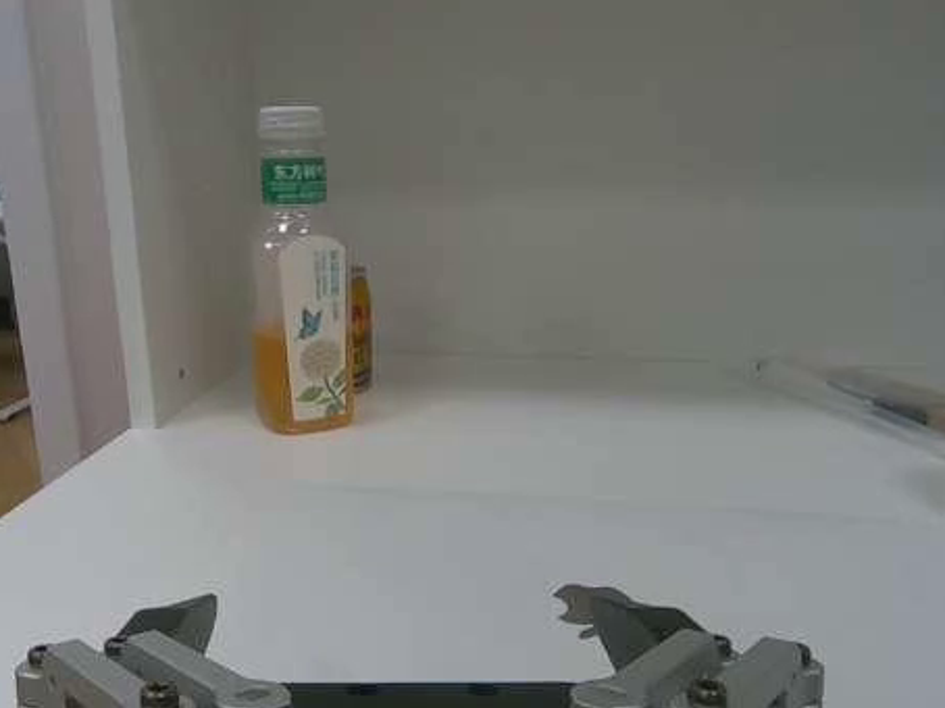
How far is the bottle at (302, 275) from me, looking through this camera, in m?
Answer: Approximately 0.508 meters.
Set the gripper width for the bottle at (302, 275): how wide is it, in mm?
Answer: Around 59 millimeters across.
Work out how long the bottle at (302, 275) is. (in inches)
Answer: Roughly 7.9 inches.
